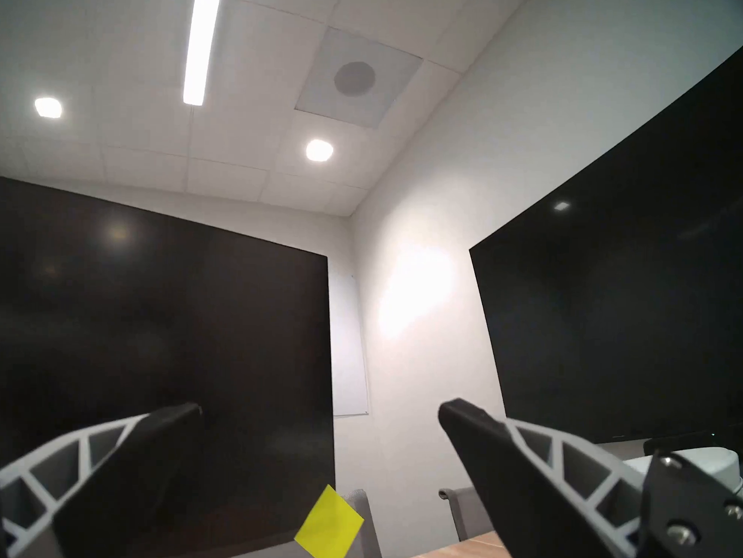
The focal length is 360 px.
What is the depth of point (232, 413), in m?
0.380
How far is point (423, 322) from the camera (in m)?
2.318
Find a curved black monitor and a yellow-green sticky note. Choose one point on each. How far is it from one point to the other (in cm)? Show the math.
Curved black monitor: at (19, 314), depth ≈ 27.7 cm
Yellow-green sticky note: at (332, 524), depth ≈ 43.1 cm
Offset across the image ≈ 37.3 cm
Depth offset = 43.1 - 27.7 = 15.4 cm
Distance = √(offset across the image² + depth offset²) = √(37.3² + 15.4²) = 40.4 cm
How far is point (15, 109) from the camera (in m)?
1.968
